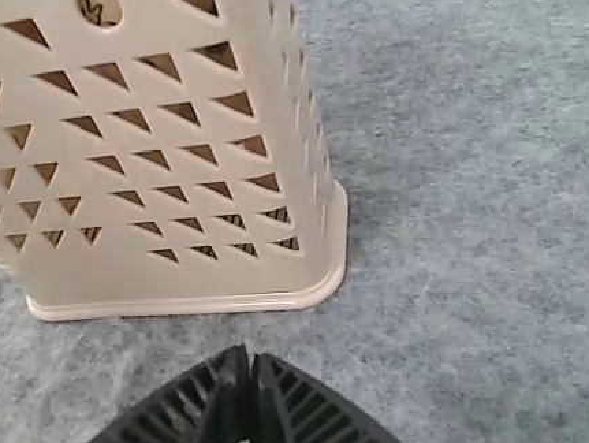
Input: So is pixel (436, 401) further from the camera than 50 centimeters, would you say?
Output: No.
Input: Which is farther out, pixel (145, 432) or pixel (457, 274)?
Output: Pixel (457, 274).
Input: How far away from the viewer does pixel (294, 393) sit?
Output: 11.6 centimeters.
Input: Work out whether pixel (350, 3) or pixel (335, 108) is the more distant one.
Output: Pixel (350, 3).
Input: is the camera less than 10 centimeters away from pixel (477, 327)
Output: No.
Input: What's the distance between pixel (335, 108) and pixel (477, 327)?
Output: 14.2 centimeters.
Input: How far is pixel (294, 393) located from pixel (350, 3)?
Output: 30.5 centimeters.
